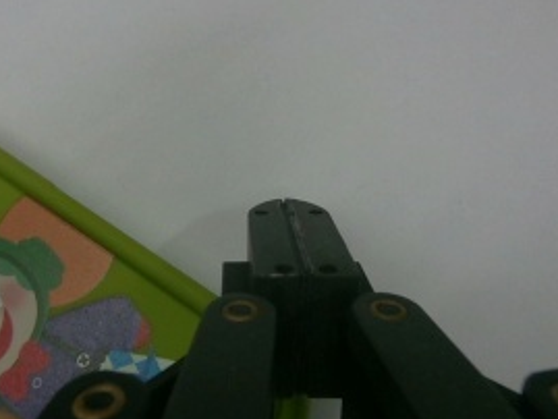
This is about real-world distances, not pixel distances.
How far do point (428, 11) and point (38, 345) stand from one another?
5.82 inches

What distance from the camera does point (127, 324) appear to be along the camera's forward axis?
0.364 feet

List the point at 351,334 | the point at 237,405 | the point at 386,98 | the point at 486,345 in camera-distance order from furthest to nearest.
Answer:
the point at 386,98, the point at 486,345, the point at 351,334, the point at 237,405

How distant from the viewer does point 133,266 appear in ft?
0.376

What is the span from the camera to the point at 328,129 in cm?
13.0

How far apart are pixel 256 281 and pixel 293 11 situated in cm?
10.1

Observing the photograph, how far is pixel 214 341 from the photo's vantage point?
0.200 feet

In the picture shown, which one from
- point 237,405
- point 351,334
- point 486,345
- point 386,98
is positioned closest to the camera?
point 237,405

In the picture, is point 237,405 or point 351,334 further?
point 351,334

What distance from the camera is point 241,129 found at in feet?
0.423

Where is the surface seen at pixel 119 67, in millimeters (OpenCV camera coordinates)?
(-49, -44, 135)

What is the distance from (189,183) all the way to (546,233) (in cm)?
9.5

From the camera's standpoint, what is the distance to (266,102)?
0.432 feet

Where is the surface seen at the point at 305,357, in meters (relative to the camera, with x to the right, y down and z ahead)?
(0.004, 0.025, 0.077)

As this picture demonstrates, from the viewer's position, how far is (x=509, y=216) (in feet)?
0.404

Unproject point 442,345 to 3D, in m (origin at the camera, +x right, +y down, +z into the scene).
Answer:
(0.022, 0.019, 0.064)

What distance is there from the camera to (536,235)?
12.2 cm

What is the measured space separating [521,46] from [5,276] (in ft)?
0.530

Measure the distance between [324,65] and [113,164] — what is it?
0.069 metres

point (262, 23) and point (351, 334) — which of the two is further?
point (262, 23)

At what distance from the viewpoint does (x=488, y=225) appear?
0.122m

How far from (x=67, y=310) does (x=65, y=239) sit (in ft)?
0.061
